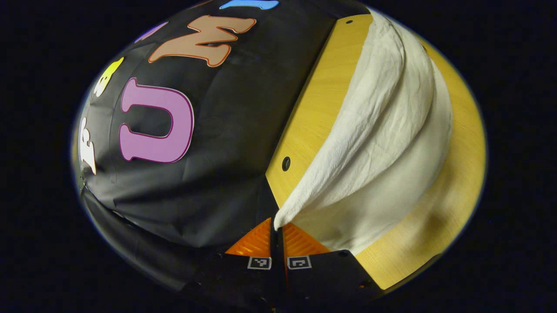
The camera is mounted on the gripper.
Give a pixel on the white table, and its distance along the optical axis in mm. white table not found
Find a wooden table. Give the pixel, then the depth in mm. (x=317, y=108), 415 mm
